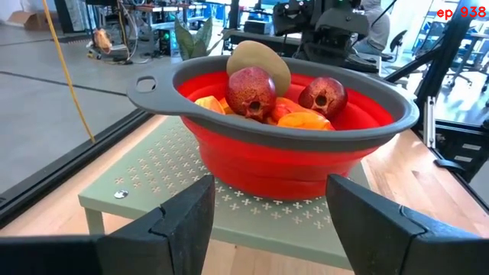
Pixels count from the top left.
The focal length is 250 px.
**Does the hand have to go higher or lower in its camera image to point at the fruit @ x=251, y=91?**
up

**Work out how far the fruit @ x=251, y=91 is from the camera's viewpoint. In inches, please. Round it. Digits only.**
8

